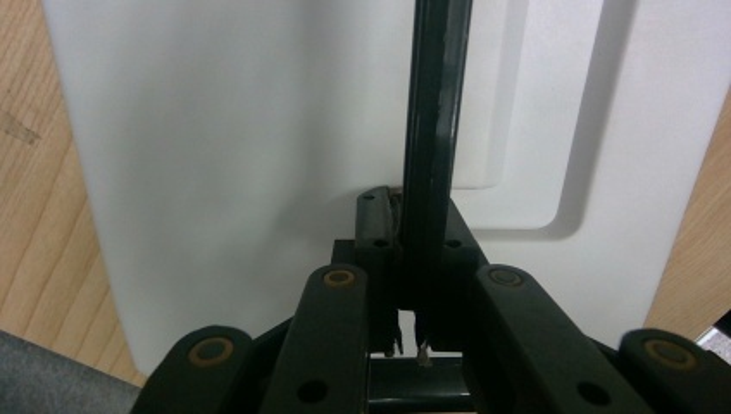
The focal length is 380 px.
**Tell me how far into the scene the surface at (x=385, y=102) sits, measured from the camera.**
Around 8.8 cm.

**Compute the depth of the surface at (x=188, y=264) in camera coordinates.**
The depth is 9.9 cm.

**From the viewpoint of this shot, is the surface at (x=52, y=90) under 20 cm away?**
Yes.

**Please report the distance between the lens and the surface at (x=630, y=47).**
The surface at (x=630, y=47) sits about 8.3 cm away.

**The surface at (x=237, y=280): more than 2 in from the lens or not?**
Yes.

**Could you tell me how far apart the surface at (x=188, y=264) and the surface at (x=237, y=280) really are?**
Roughly 1.3 cm in a straight line.

